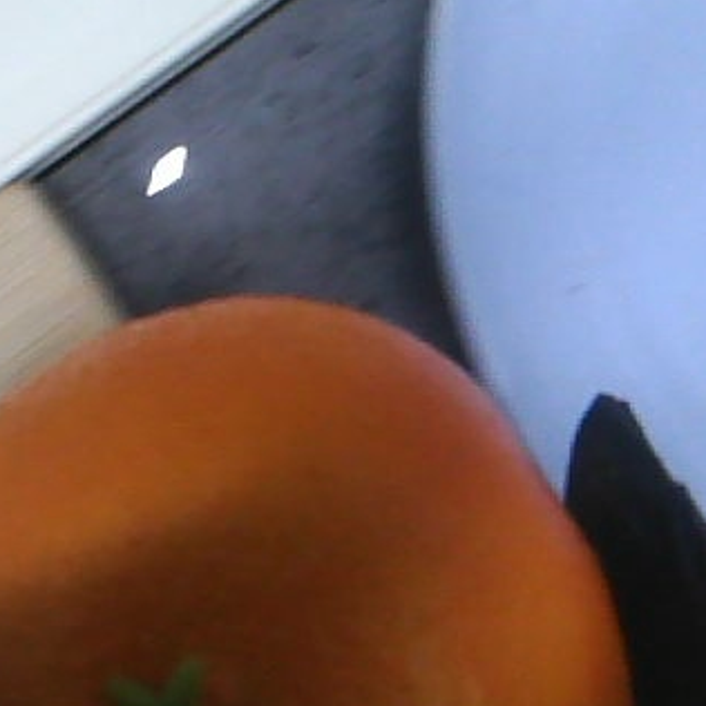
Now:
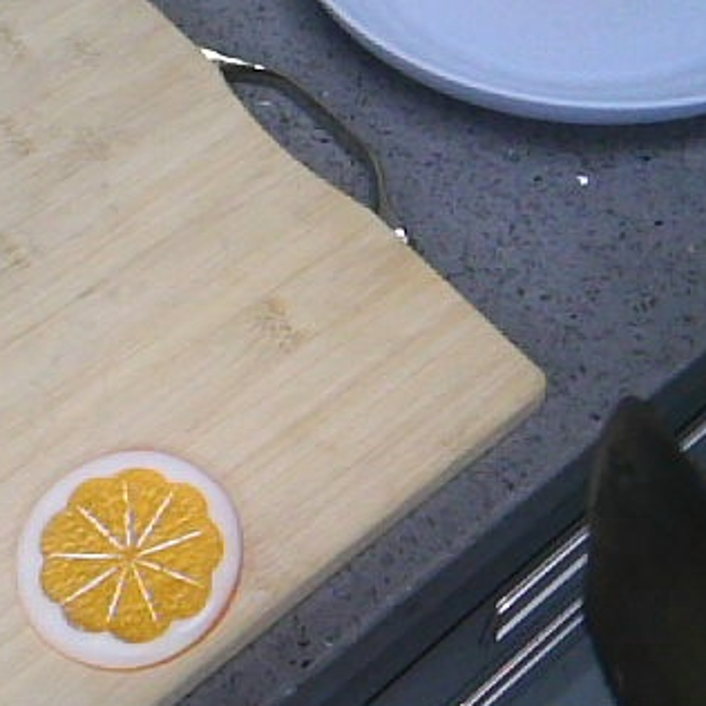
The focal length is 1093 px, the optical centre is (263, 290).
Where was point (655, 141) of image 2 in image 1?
out of view
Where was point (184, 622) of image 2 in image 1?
out of view
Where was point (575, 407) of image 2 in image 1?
out of view
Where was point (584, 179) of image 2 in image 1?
out of view
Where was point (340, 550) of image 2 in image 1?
out of view
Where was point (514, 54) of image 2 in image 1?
out of view
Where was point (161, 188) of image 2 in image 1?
out of view
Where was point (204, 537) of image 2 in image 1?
out of view
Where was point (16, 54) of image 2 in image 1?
out of view
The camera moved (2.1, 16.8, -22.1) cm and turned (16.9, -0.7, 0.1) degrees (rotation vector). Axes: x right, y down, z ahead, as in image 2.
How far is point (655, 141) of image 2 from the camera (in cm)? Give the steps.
In image 1: out of view, so can't triangulate
Estimated depth: about 36.6 cm
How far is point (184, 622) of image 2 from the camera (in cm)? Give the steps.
In image 1: out of view, so can't triangulate
Estimated depth: about 27.3 cm
